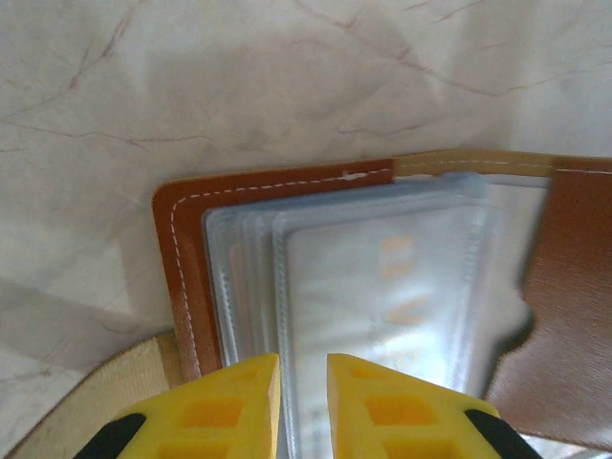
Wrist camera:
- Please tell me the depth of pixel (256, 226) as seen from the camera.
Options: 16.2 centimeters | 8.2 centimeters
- 8.2 centimeters
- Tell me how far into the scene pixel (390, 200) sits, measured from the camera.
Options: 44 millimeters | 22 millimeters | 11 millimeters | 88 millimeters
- 88 millimeters
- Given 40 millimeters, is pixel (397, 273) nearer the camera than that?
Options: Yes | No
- No
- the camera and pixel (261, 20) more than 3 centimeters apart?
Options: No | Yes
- Yes
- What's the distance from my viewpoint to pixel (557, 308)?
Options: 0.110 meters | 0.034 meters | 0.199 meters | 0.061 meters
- 0.110 meters
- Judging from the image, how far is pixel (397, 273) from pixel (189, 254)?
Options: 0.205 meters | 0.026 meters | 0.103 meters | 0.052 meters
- 0.052 meters
